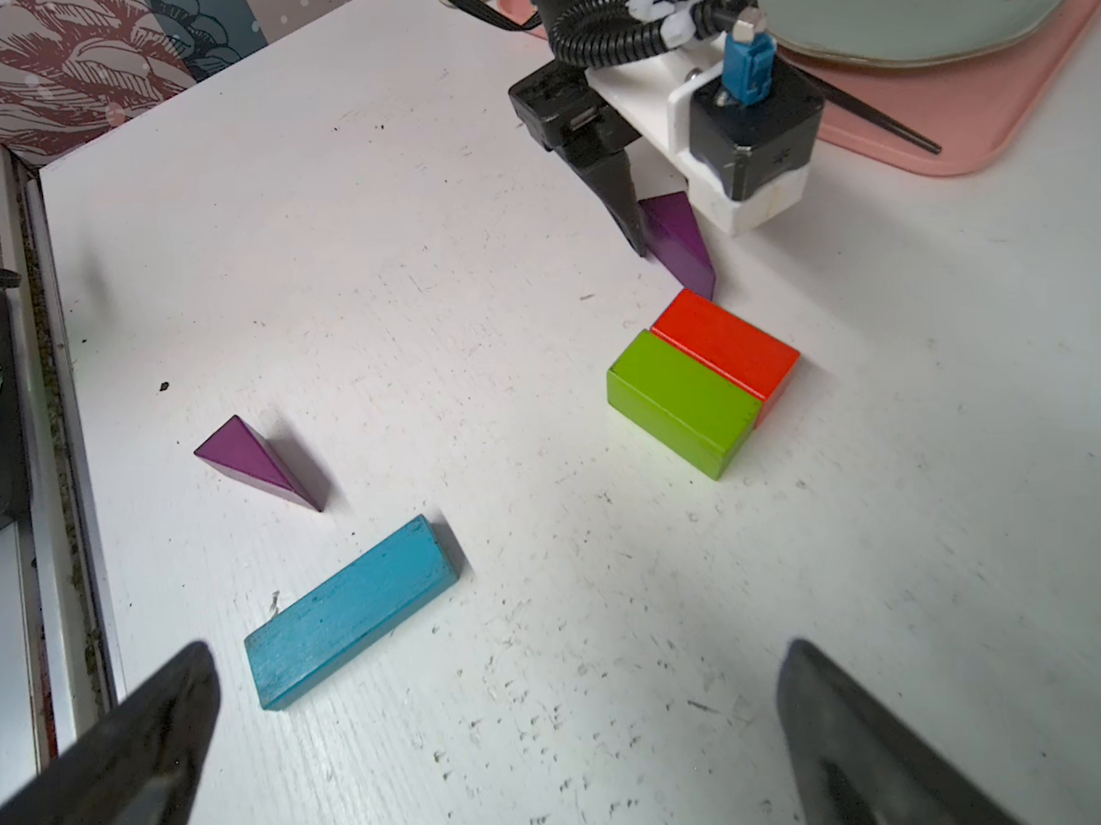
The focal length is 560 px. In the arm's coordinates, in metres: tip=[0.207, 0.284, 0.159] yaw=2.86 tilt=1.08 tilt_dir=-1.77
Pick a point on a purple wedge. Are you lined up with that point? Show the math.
Purple wedge: at (675, 236)
Where the gripper would land if lowered vertically: (560, 728)
Offset right in the picture ≈ 0.074 m
Offset up in the picture ≈ 0.201 m
Picture right, in the arm's axes = (cos(yaw), sin(yaw)) = (cos(2.86), sin(2.86)) = (-0.961, 0.278)
Picture up, in the arm's axes = (-sin(yaw), cos(yaw)) = (-0.278, -0.961)
Move = offset right · picture right + offset up · picture up = 0.074 · (-0.961, 0.278) + 0.201 · (-0.278, -0.961) = (-0.127, -0.173) m
Goal = tip + move = (0.207, 0.284) + (-0.127, -0.173) = (0.080, 0.111) m
Length of the move = √((-0.127)² + (-0.173)²) = 0.215 m
Lined up (within 0.02 m)? 0.215 ≥ 0.02, so no
